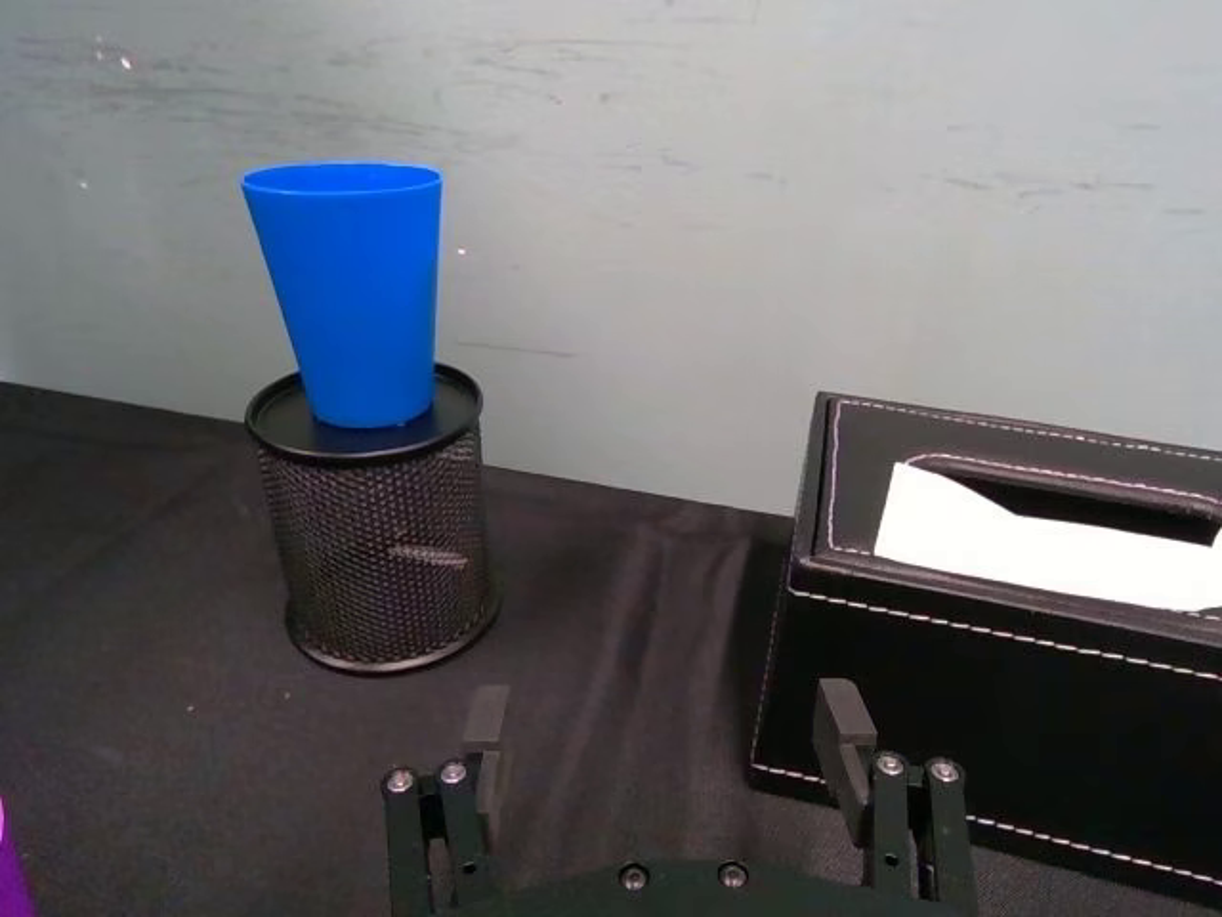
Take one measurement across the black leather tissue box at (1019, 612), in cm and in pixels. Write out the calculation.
Actual span ≈ 15.4 cm
Opposite edges: (983, 844), (1049, 427)
Span in pixels = √((1049 - 983)² + (844 - 427)²) = 422 px
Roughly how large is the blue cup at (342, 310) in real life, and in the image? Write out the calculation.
Actual span ≈ 9.3 cm
Opposite edges: (342, 163), (342, 425)
Span in pixels = 425 - 163 = 262 px
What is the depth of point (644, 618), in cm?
32.6
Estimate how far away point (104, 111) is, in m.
0.711
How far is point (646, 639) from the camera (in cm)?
31.4
